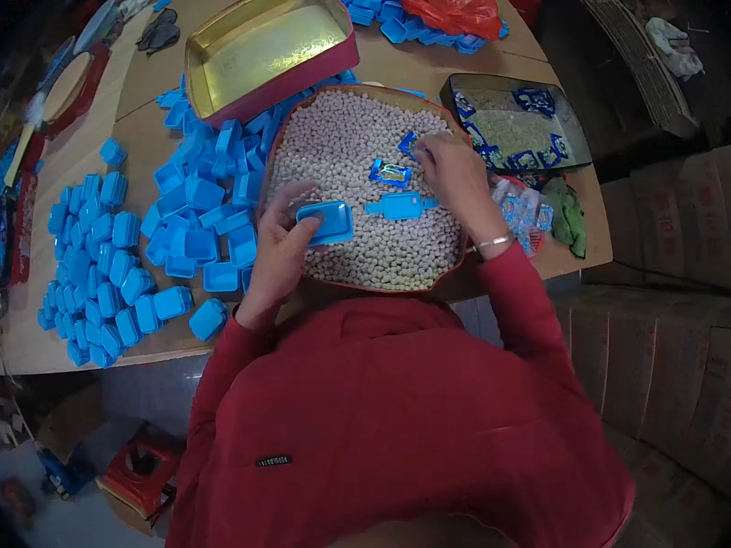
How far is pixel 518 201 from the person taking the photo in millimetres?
391

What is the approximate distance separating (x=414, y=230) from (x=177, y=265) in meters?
0.383

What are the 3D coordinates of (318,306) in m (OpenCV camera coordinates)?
(-0.069, 0.047, 0.408)

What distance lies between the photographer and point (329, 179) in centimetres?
39.0

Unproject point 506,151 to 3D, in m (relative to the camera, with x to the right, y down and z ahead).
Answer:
(0.251, -0.223, 0.425)

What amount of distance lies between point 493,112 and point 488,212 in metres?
0.284

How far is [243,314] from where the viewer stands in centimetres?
28.7

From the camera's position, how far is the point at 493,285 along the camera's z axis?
0.317m

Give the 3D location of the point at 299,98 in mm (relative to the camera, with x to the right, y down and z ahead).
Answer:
(-98, -261, 350)

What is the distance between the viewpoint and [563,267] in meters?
0.440

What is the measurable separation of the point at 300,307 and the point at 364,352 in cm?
18.8

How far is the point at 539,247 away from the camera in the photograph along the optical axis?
0.388 meters

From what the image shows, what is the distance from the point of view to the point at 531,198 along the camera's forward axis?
0.388 m

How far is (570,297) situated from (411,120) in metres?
1.100

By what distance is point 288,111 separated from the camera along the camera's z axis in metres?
0.353

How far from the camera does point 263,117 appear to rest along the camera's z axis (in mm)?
346

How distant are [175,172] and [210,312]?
234 mm

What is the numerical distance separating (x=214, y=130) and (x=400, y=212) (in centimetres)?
31.0
